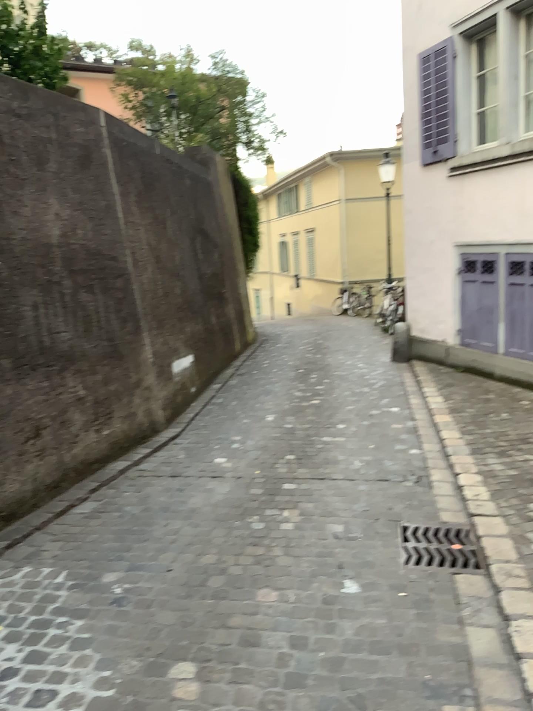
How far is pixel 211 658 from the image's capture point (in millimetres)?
2215

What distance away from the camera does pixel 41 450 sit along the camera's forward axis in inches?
148

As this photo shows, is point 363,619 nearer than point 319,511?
Yes

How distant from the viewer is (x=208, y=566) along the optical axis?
9.51 feet

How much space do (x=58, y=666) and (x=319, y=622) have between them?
101 centimetres

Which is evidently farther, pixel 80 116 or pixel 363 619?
pixel 80 116

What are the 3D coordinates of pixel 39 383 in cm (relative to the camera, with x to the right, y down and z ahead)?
(-146, 19, 381)

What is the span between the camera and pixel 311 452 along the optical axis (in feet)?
14.9

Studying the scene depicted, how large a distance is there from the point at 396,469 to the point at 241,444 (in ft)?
4.33

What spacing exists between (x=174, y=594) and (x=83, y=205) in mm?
3011

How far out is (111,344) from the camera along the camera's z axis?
469 centimetres

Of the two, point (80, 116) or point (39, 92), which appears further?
point (80, 116)

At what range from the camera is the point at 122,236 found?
16.4 ft

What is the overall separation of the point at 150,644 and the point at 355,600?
2.87ft

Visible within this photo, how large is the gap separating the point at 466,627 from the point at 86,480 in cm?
268

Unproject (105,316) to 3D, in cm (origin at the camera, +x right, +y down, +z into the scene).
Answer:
(-126, -29, 465)

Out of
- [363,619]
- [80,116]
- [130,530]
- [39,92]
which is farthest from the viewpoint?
[80,116]

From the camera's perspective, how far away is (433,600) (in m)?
2.54

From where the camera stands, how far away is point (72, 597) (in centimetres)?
267

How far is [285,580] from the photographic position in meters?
2.75

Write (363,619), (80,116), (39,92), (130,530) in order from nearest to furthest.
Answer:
(363,619) < (130,530) < (39,92) < (80,116)

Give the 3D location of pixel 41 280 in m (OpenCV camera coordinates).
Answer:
(-1.49, -0.48, 3.93)

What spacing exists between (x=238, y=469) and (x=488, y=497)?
1682mm
